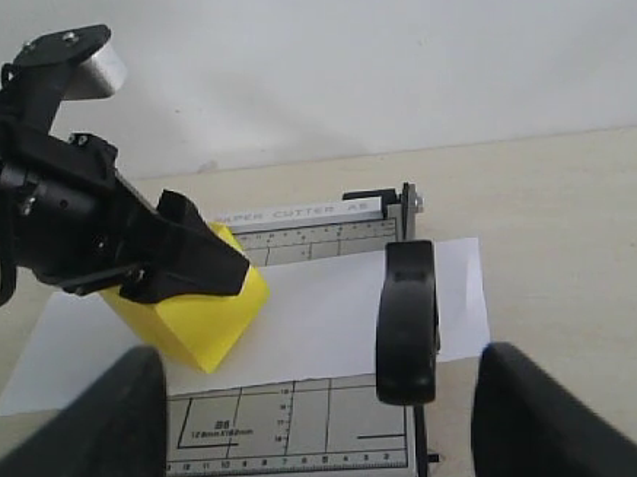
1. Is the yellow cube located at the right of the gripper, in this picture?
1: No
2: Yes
1: No
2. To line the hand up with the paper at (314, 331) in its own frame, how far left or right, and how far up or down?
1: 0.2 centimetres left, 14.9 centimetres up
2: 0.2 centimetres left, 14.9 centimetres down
2: 0.2 centimetres left, 14.9 centimetres down
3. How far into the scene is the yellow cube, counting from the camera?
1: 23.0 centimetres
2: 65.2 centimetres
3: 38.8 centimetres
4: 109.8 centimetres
3: 38.8 centimetres
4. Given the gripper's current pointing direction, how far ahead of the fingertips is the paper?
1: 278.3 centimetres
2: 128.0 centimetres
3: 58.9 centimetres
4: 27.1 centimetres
4: 27.1 centimetres
